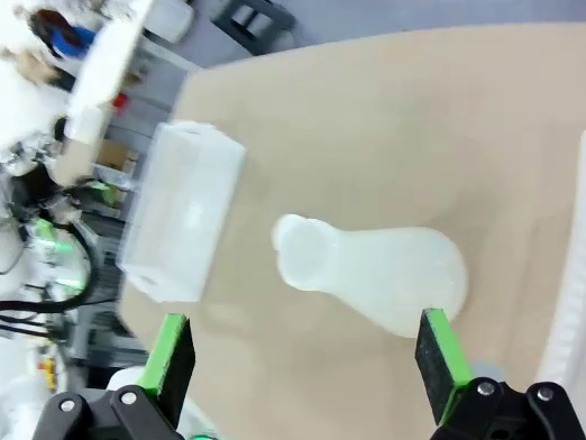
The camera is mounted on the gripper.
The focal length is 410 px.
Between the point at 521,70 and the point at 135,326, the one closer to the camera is the point at 521,70.
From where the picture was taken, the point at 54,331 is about 1.757 m away.
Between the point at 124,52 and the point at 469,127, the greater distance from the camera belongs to the point at 124,52.
